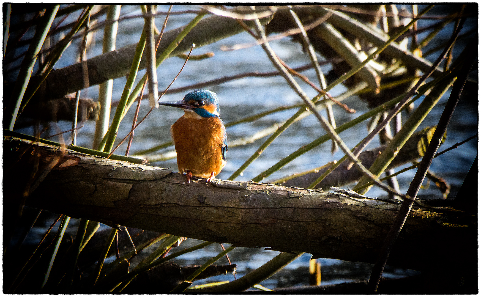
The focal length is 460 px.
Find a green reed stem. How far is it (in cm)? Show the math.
Position in the image: (126, 93)
Edge pixels: (106, 151), (143, 5)
Apparent size = √((143 − 106)² + (151 − 5)²) = 151 px
Physical size ≈ 19.2 cm
Distance from the camera = focal length × physical size / apparent size = 460 × 19.2 / 151 = 58.5 cm
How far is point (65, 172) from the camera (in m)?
0.580
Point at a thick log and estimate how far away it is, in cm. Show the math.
Position in the image: (235, 210)
Edge pixels: (3, 176), (475, 247)
Apparent size = √((475 − 3)² + (247 − 176)²) = 477 px
Physical size ≈ 57.7 cm
Distance from the camera = focal length × physical size / apparent size = 460 × 57.7 / 477 = 55.6 cm
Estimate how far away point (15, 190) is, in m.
0.581
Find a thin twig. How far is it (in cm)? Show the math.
Position in the image: (421, 168)
Edge pixels: (370, 289), (464, 18)
Apparent size = √((464 − 370)² + (289 − 18)²) = 287 px
Physical size ≈ 32.2 cm
Distance from the camera = focal length × physical size / apparent size = 460 × 32.2 / 287 = 51.6 cm
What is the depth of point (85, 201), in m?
0.574
